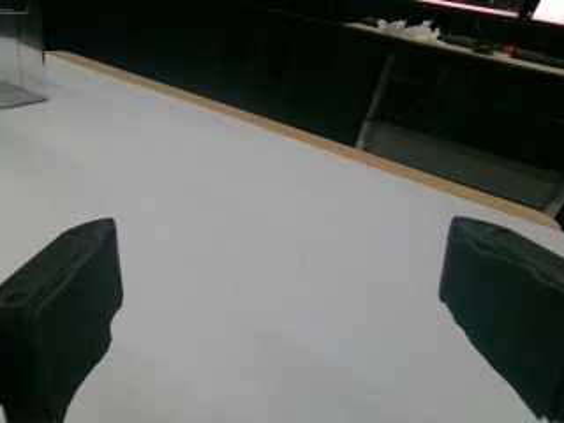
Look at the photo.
Need depth of the spot at (171,212) from the camera.
(A) 18.4cm (B) 26.5cm
Answer:
B
is the spot at (18,136) nearer to camera compared to the spot at (473,367)
(A) Yes (B) No
Answer:
B
How far is the spot at (226,252) from where the picture was taken?
(A) 43.2cm (B) 139.6cm (C) 24.0cm (D) 77.6cm
Answer:
C
From the camera's point of view, is the spot at (552,397) or the spot at (177,150) farther away?
(A) the spot at (177,150) (B) the spot at (552,397)
Answer:
A
What's the depth of the spot at (131,395) in this frame?
(A) 14.8cm (B) 69.4cm (C) 32.1cm
Answer:
A
What's the spatial distance between the spot at (177,150) and the spot at (18,136)?
(A) 3.0cm (B) 1.4cm (C) 13.6cm (D) 6.4cm
Answer:
C
The spot at (473,367) and the spot at (226,252): distance?
(A) 14.8cm (B) 9.4cm
Answer:
A
